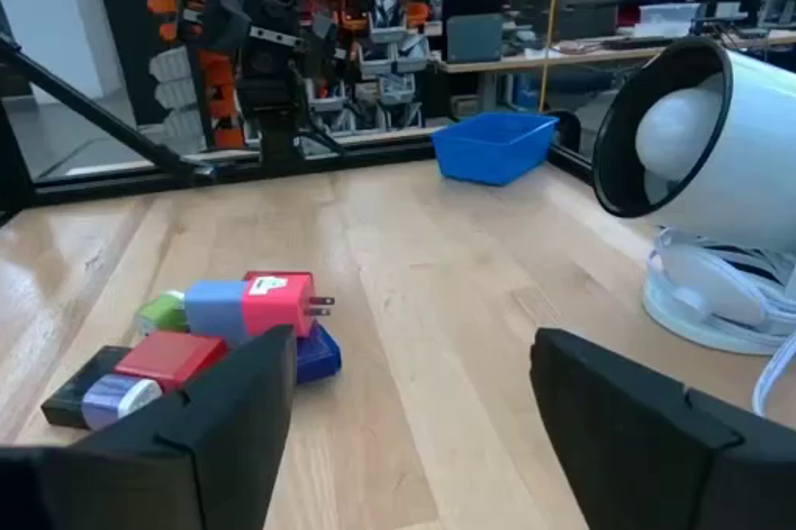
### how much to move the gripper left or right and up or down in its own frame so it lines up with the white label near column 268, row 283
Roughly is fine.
The in-plane displacement from the gripper axis to the white label near column 268, row 283 amounts to 73mm to the left and 78mm down.

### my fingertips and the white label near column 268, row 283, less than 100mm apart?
no

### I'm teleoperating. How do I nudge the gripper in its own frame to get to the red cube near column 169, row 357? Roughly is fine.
Move 135mm to the left, 118mm down and 185mm forward.

